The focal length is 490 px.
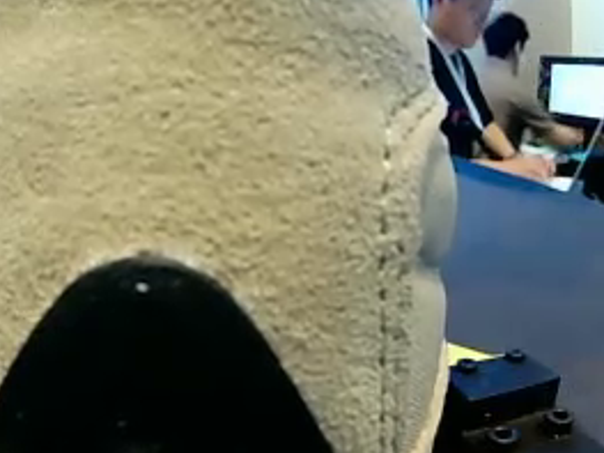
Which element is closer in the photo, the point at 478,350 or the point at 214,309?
the point at 214,309

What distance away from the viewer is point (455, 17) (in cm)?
123.3

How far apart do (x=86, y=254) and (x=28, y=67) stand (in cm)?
2.1

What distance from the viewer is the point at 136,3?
44mm

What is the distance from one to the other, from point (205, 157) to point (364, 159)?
0.056ft

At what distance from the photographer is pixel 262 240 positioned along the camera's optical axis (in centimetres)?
4.8

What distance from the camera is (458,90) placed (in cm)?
136.8

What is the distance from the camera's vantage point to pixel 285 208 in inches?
1.93

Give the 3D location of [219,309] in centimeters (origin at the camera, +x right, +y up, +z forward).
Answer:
(-0.8, -0.8, 4.6)

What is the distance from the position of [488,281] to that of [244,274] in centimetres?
21.9

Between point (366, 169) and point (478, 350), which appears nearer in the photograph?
point (366, 169)

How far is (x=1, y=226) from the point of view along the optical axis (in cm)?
4.5

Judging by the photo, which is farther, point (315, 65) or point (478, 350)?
point (478, 350)

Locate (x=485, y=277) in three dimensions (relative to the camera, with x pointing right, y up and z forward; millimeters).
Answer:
(98, -29, 246)

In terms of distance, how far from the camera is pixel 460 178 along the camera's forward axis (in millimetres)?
469

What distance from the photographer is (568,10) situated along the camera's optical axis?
253.8cm

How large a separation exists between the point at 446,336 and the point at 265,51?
16.6cm

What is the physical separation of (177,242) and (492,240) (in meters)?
0.29

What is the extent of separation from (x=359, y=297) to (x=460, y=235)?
274mm

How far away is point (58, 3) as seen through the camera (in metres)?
0.04

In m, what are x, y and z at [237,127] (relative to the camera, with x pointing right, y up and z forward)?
(-0.006, 0.010, 0.047)
